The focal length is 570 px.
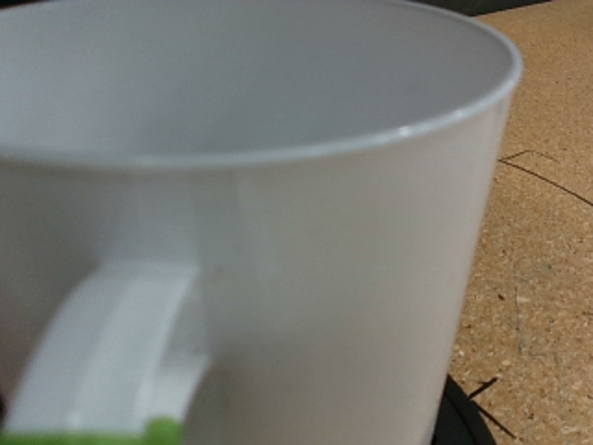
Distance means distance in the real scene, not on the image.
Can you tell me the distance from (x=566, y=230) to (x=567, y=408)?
106 millimetres

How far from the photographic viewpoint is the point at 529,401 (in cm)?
18.0

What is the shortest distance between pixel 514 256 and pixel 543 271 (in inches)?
0.53

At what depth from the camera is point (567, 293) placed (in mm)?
223

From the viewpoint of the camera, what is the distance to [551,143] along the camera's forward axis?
0.337 meters

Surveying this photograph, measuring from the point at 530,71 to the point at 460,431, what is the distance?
0.384 m

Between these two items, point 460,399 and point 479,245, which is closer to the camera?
point 460,399

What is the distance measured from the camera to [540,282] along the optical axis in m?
0.229

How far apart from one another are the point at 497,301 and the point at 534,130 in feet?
0.569

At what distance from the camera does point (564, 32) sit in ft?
1.799

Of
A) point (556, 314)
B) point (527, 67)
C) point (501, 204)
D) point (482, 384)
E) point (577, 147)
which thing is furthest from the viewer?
point (527, 67)

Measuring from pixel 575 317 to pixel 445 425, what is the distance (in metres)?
0.104

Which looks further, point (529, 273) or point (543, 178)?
point (543, 178)

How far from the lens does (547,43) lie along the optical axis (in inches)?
20.21

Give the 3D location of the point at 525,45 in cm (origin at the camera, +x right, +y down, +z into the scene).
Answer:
(19.6, -15.7, 50.9)

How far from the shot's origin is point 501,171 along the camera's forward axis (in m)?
0.308

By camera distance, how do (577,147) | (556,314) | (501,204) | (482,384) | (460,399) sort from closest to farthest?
(460,399) → (482,384) → (556,314) → (501,204) → (577,147)

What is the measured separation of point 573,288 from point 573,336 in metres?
0.029

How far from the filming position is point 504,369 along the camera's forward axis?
0.624ft

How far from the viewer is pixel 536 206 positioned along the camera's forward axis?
27.8cm

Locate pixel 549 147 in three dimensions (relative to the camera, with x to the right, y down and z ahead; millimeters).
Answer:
(142, -44, 334)

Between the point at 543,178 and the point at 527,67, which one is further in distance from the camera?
the point at 527,67

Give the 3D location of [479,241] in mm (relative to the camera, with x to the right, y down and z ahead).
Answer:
(77, 9, 252)
